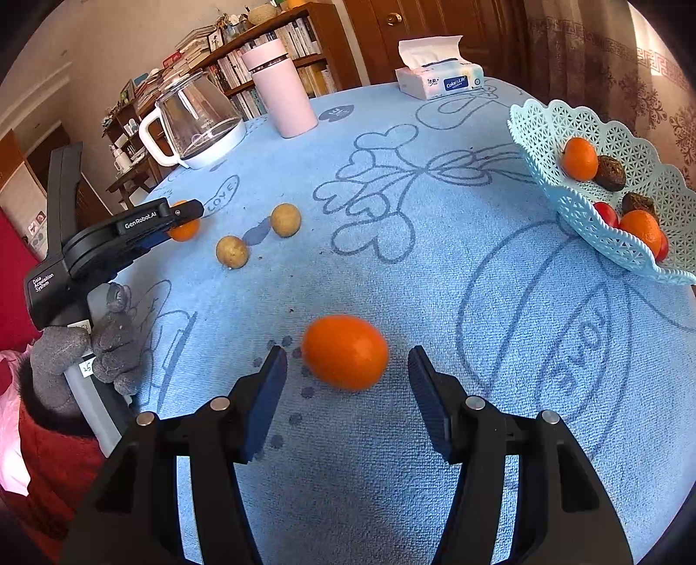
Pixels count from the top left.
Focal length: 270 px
How far apart are the point at (336, 77) and the point at (306, 260) in real space, point to point? No need to be exact.

1127 millimeters

The point at (174, 367) — depth? No need to be exact.

165 millimeters

Okay, the point at (511, 298) versus the point at (306, 260): which one's closer to the camera?

the point at (511, 298)

The point at (335, 209) vs the point at (182, 254): is the first one nearer the camera? Write 1 for yes and 0 for no.

1

Is the point at (450, 414) more remote from the camera than the point at (336, 77)? Write 1 for yes and 0 for no.

0

From the point at (511, 298), how far is the point at (335, 209)? No need to be exact.

152 millimeters

